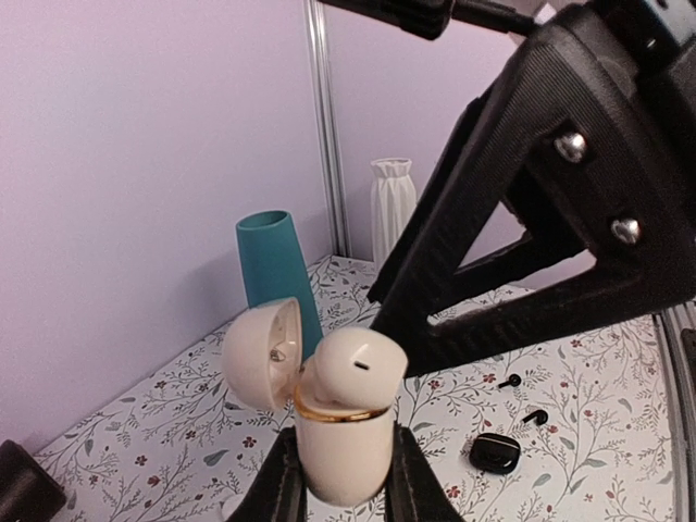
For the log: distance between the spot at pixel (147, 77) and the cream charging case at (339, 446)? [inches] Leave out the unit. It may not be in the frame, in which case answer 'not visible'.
21.9
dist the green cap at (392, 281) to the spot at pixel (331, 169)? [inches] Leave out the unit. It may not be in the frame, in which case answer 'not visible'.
not visible
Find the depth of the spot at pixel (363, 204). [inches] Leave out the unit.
32.8
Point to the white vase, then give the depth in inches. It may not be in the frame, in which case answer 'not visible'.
(394, 207), 23.6 inches
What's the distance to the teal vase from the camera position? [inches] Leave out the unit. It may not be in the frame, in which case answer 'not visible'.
17.7
